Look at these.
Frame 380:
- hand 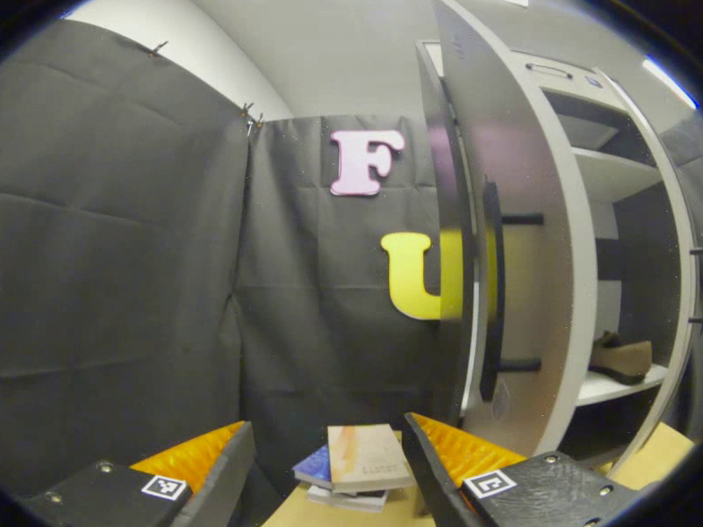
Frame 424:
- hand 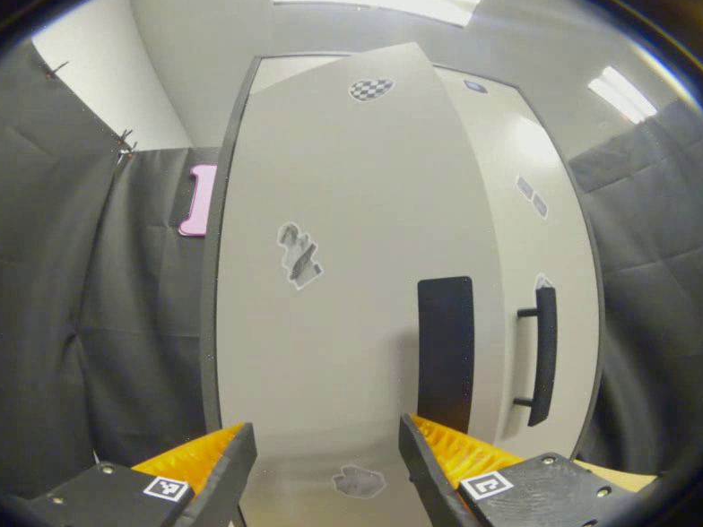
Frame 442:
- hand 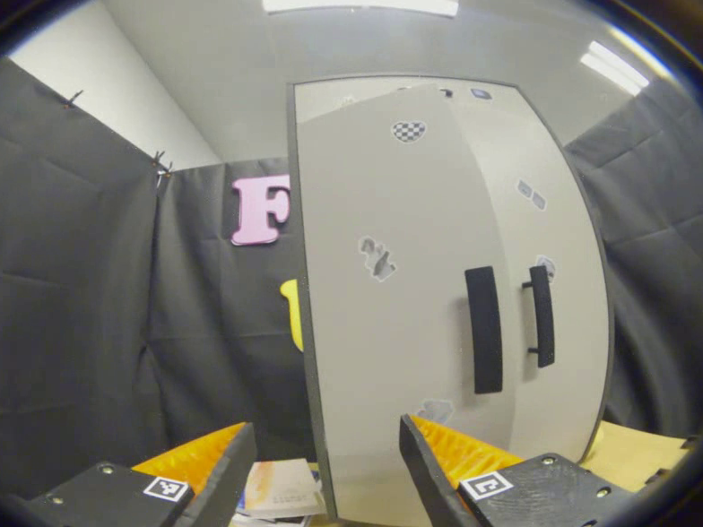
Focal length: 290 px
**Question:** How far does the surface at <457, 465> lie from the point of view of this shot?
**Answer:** About 7.7 cm from the camera.

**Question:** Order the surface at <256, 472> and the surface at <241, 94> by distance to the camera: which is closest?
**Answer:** It's the surface at <256, 472>.

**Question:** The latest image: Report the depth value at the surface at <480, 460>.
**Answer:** 7.7 cm, roughly.

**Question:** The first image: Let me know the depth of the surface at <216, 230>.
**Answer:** About 85.3 cm from the camera.

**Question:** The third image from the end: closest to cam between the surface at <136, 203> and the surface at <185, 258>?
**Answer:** The surface at <136, 203>, it seems.

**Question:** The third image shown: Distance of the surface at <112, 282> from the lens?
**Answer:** Depth: 68.8 cm.

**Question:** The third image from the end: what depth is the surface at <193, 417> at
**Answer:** 62.9 cm or so.

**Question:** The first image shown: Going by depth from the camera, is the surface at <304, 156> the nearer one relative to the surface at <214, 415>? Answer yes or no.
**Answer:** no

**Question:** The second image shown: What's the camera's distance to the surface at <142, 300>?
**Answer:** It's about 70.2 cm away.

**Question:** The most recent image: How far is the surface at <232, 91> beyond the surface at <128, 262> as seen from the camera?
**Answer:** The surface at <232, 91> is 114.8 cm farther back.

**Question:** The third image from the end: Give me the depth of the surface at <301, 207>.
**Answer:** 97.6 cm, roughly.

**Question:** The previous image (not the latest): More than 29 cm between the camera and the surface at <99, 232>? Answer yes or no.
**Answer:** yes

